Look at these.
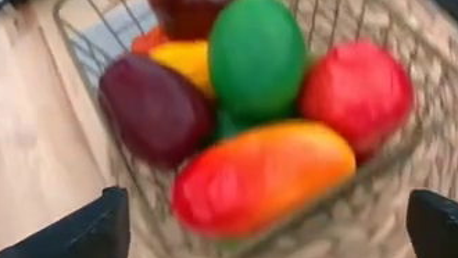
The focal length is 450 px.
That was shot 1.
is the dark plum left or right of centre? Left
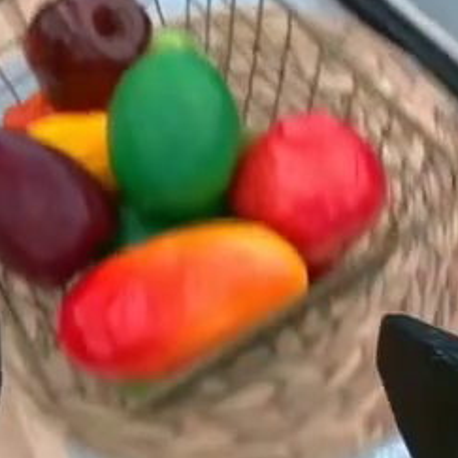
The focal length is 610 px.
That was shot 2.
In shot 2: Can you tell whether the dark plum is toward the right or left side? Left
